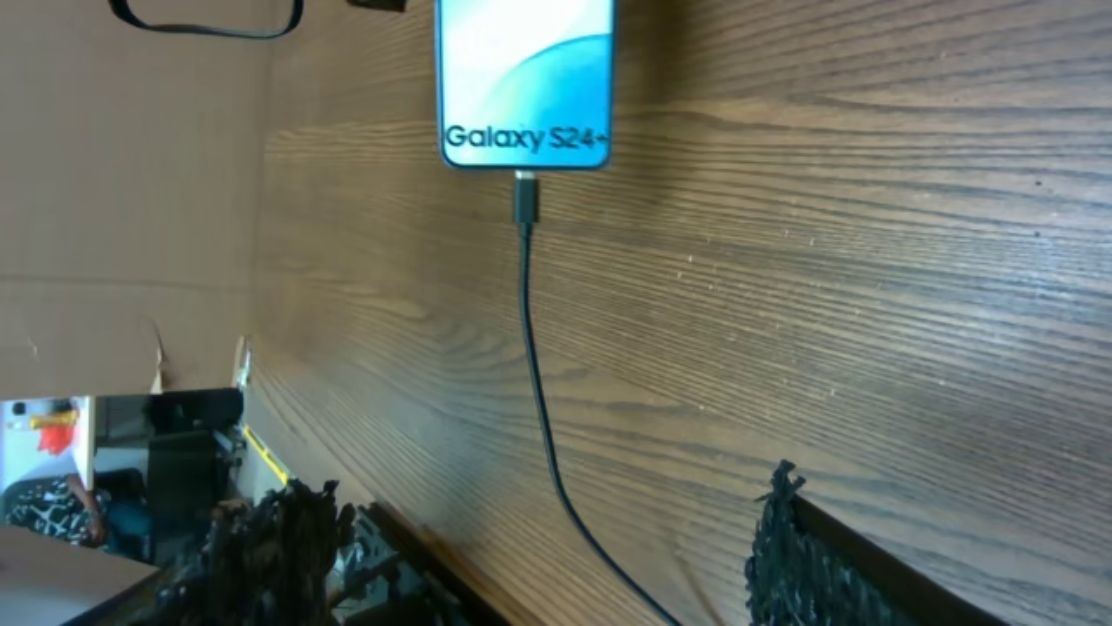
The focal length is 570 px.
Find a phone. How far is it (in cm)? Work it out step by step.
Pixel: (523, 49)
Edges: (438, 84), (612, 84)
Span in the image = 612 − 438 = 174 px
Real span ≈ 7.5 cm
Distance from the camera = focal length × real span / span in the image = 570 × 7.5 / 174 = 24.6 cm
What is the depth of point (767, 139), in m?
0.28
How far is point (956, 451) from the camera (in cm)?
22.3
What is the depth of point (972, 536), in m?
0.22
